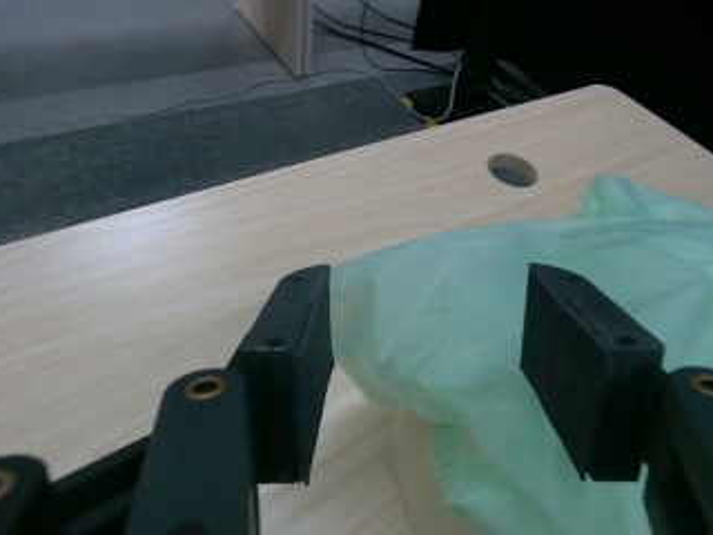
* **distance to the surface at <174, 188> minus distance to the surface at <457, 148>:** 84 cm
* **viewer distance to the surface at <239, 96>:** 160 cm
* **measured depth of the surface at <192, 65>:** 169 cm
